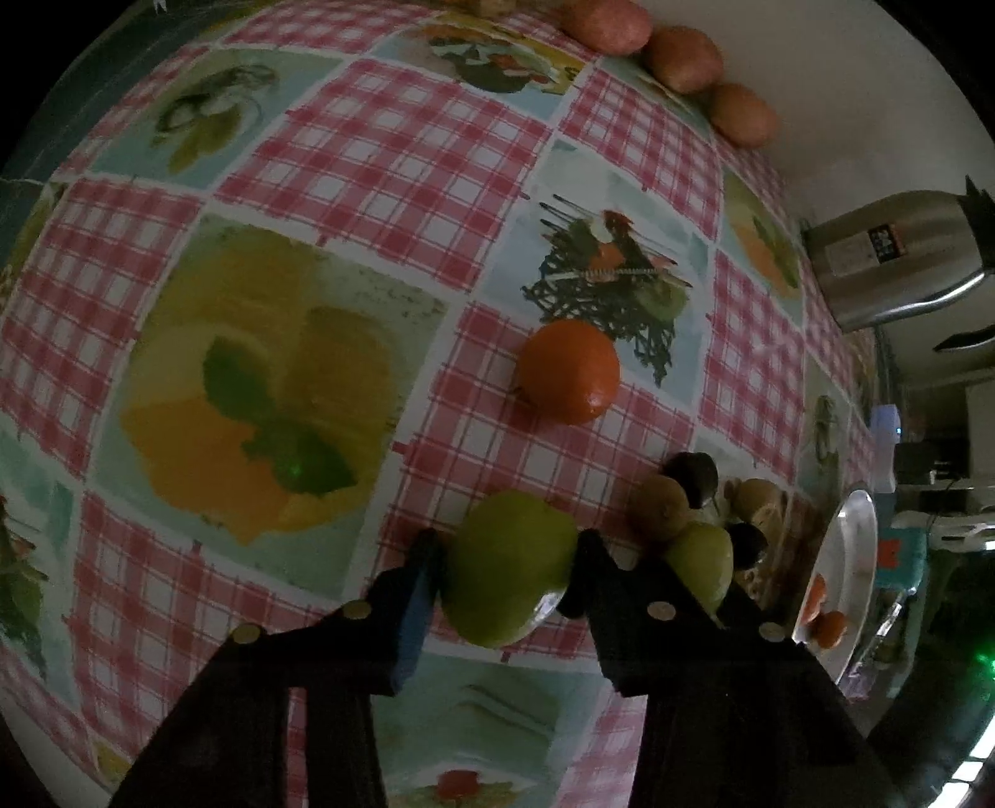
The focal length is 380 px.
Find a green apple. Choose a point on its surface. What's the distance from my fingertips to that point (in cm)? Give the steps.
Where the fingertips would meet: at (503, 536), depth ≈ 13.1 cm
Green apple: at (510, 572), depth ≈ 10.3 cm
Forward = object depth - fingertip depth = 10.3 - 13.1 = -2.8 cm
Right of the fingertips ≈ 0.2 cm
Down from the fingertips ≈ 0.4 cm
Distance = √(forward² + right² + down²) = √((-2.8)² + 0.2² + 0.4²) = 2.8 cm
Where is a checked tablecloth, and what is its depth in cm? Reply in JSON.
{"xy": [386, 150], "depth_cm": 13.0}
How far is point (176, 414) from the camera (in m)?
0.099
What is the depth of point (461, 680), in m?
0.129
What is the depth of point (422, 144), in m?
0.136
